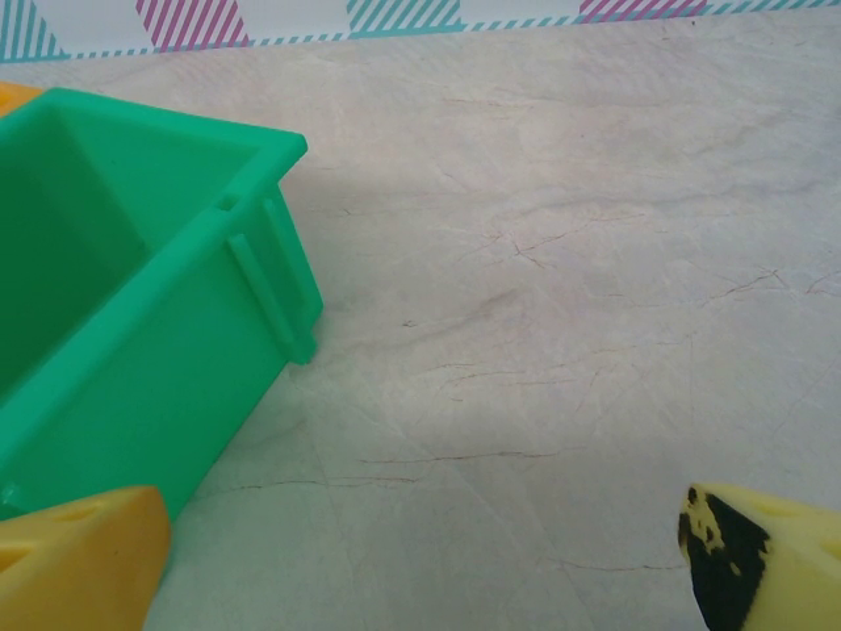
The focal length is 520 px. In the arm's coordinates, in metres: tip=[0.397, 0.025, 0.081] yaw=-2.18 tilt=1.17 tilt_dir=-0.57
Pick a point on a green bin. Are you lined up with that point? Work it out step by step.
Green bin: pixel (162, 299)
Going straight down, the gripper lands at: (445, 599)
Gap right in the image ≈ -0.062 m
Gap up in the image ≈ 0.051 m
Image right, in the arm's axes = (cos(yaw), sin(yaw)) = (cos(-2.18), sin(-2.18)) = (-0.572, -0.820)
Image up, in the arm's axes = (-sin(yaw), cos(yaw)) = (0.820, -0.572)
Move = gap right × image right + gap up × image up = -0.062 × (-0.572, -0.820) + 0.051 × (0.820, -0.572) = (0.077, 0.022) m
Target = tip + move = (0.397, 0.025) + (0.077, 0.022) = (0.474, 0.047) m
Length of the move = √(0.077² + 0.022²) = 0.080 m
Lined up (within 0.02 m)? 0.080 ≥ 0.02, so no
